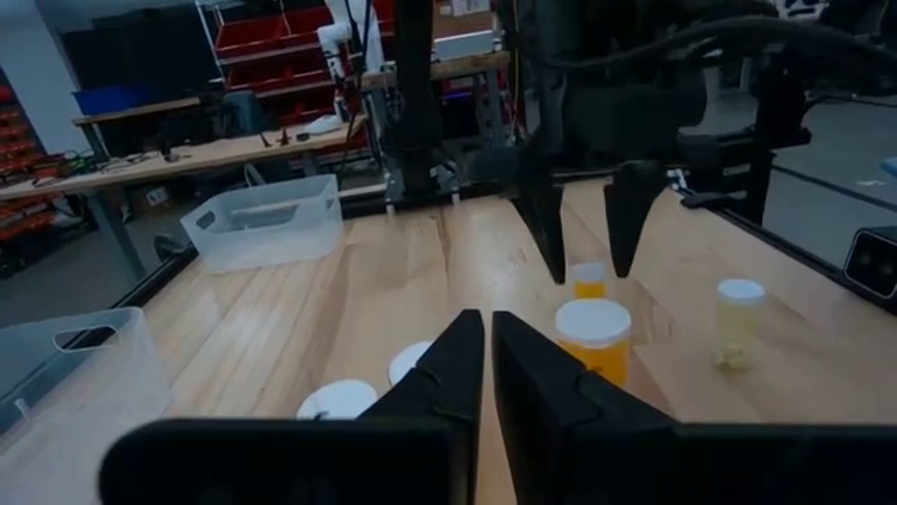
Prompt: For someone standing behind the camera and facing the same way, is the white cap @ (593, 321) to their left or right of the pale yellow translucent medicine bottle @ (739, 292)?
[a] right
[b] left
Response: [b] left

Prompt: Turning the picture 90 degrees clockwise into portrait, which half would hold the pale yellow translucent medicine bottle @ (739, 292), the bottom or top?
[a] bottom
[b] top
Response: [a] bottom

